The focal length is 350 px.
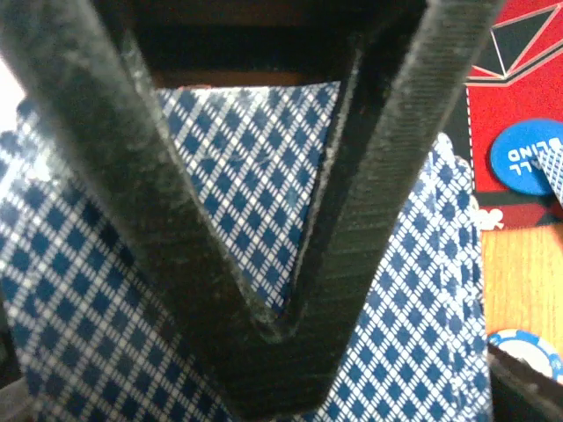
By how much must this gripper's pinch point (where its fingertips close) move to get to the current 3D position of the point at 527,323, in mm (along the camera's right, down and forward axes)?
(139, 28, 97)

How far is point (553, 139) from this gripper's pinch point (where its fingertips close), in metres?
0.212

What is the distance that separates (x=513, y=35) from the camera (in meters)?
0.234

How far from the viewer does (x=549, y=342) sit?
186mm

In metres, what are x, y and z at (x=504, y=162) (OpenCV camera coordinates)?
(0.141, -0.031, 0.212)

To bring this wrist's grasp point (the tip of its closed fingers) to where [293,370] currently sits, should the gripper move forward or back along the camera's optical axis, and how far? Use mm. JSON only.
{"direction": "back", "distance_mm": 43}

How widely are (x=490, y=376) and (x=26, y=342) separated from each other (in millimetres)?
77

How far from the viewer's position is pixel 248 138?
0.059 m

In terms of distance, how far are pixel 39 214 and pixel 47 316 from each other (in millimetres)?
15

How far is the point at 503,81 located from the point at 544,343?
0.165 metres

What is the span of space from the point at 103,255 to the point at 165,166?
2.0 centimetres

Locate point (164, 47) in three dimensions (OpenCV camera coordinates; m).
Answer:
(-0.020, -0.028, 0.058)

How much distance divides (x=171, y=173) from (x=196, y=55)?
2.9 centimetres

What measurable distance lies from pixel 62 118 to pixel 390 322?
0.177ft

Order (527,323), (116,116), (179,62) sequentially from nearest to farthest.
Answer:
(116,116) < (179,62) < (527,323)

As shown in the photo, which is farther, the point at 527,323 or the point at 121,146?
the point at 527,323

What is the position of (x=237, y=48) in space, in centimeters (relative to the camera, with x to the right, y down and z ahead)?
(-0.7, -2.9, 6.1)

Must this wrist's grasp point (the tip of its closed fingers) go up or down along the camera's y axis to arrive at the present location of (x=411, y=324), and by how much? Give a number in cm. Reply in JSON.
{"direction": "up", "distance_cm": 1.6}

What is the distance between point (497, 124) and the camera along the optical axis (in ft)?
0.732

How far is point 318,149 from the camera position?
5.9 cm

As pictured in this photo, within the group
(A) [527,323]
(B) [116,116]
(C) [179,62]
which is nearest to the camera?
(B) [116,116]

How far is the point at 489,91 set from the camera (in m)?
0.231

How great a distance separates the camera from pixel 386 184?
0.046 metres

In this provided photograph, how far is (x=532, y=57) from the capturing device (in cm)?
22.5

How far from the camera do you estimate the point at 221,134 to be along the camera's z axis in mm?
58

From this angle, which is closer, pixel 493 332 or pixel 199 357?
pixel 199 357

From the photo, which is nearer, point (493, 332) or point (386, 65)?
point (386, 65)
